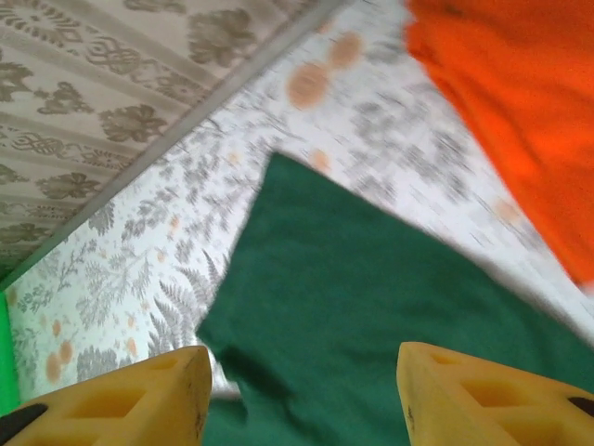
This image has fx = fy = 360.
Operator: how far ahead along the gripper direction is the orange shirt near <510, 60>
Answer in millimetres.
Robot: Roughly 156 mm
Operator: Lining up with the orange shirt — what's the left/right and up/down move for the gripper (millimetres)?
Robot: Right by 122 mm, up by 69 mm
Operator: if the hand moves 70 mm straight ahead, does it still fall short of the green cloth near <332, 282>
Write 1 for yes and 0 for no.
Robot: 1
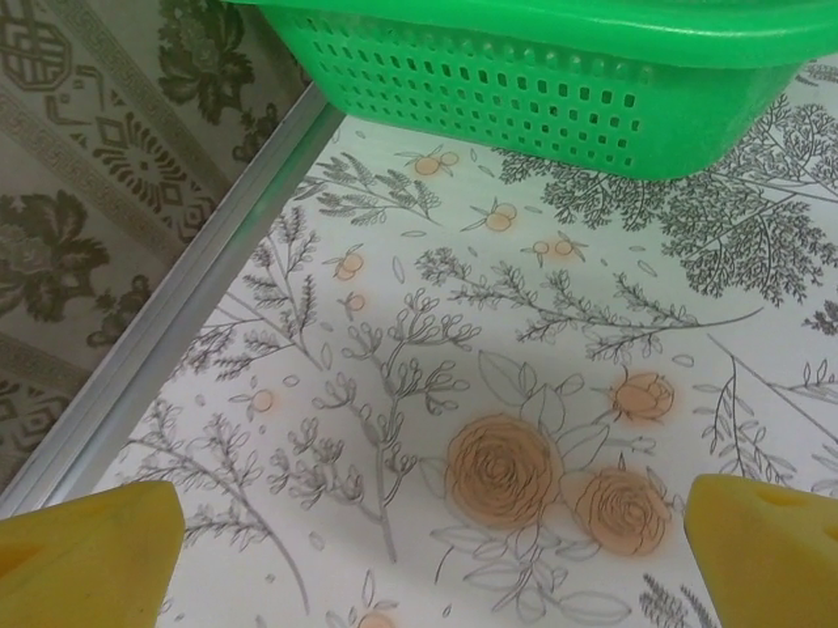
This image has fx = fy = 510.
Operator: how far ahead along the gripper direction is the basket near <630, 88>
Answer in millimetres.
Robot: Roughly 104 mm
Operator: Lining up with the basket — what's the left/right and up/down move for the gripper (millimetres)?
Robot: Right by 62 mm, up by 67 mm
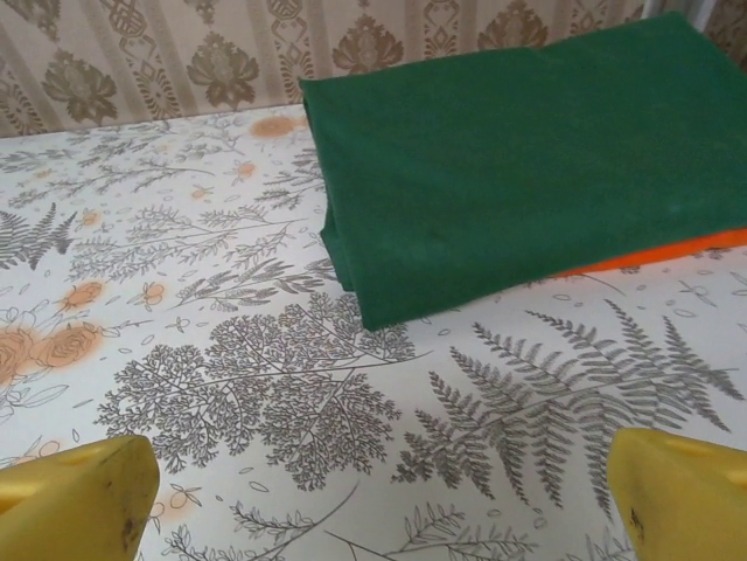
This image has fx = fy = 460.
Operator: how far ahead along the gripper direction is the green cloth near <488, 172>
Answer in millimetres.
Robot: Roughly 194 mm
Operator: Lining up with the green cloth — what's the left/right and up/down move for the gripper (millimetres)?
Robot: Right by 65 mm, up by 17 mm
